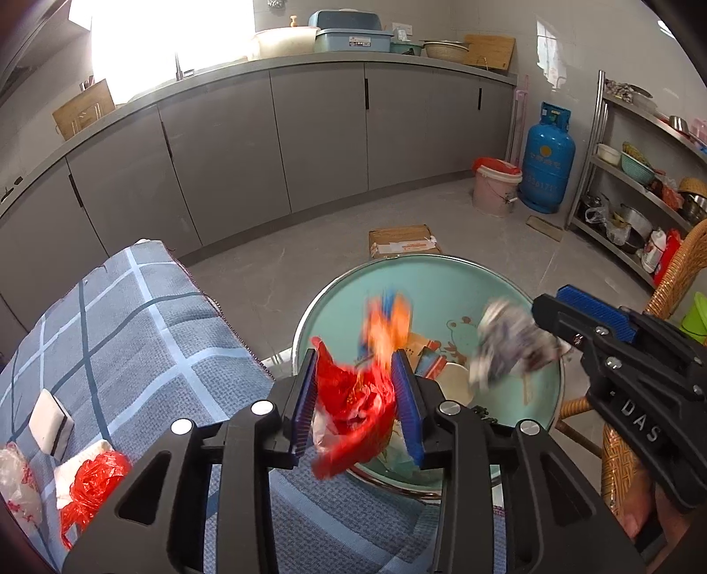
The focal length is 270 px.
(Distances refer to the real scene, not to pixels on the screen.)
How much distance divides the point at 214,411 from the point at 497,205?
1.454m

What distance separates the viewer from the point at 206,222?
98.5cm

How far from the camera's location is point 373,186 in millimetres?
1301

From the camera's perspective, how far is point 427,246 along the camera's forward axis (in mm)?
816

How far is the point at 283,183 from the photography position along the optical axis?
106.2 centimetres

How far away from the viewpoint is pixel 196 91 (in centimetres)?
63.7

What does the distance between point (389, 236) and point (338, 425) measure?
0.793 metres

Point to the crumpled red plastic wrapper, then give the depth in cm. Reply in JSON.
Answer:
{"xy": [353, 397], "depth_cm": 11.7}

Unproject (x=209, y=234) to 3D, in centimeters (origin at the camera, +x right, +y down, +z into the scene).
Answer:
(-61.1, -23.5, 102.4)

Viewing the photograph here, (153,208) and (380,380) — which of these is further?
(153,208)

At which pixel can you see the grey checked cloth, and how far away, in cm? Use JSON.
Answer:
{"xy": [133, 317], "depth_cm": 21.4}

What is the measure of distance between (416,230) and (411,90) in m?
0.770

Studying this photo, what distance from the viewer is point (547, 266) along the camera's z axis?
0.991m

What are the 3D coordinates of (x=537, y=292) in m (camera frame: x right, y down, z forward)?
(0.713, 0.009, 0.889)

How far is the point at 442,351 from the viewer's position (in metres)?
0.345

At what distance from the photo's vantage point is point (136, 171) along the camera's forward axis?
2.255 ft

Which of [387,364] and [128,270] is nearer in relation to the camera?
[387,364]

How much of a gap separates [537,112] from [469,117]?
1.715 feet

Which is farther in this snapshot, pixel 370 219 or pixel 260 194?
pixel 370 219

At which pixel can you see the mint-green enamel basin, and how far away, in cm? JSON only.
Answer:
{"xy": [442, 274], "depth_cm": 27.5}
